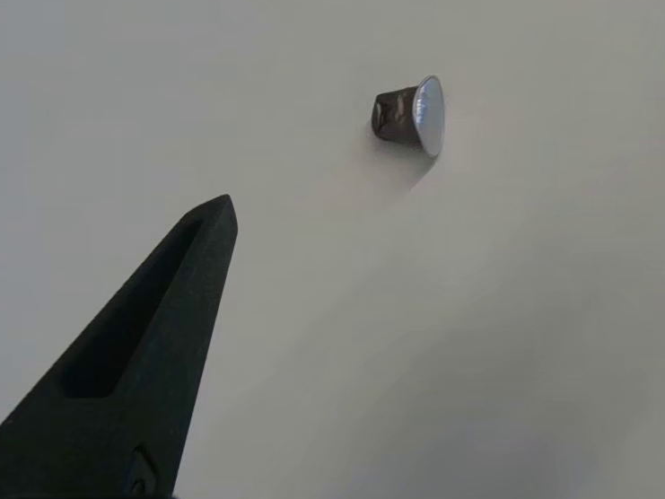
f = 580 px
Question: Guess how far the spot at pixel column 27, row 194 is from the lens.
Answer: About 11.7 inches.

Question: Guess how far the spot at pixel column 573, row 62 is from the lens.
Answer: About 10.6 inches.

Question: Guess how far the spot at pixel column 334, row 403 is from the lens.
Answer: About 10.7 inches.

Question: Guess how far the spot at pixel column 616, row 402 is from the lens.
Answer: About 10.0 inches.

